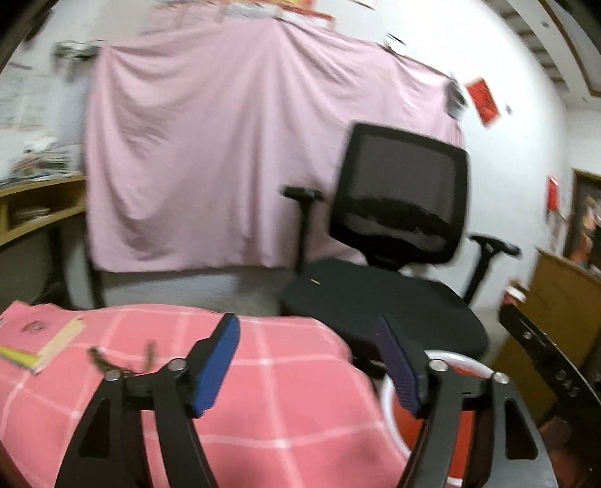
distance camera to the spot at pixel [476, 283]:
53.9 cm.
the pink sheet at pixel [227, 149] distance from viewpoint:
86.7 cm.
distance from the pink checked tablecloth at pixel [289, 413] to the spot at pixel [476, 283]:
62.4 cm.
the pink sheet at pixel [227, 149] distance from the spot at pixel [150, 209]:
39.9 cm.
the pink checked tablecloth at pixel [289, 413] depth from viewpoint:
18.9 cm.
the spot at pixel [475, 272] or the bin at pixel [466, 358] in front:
The bin at pixel [466, 358].
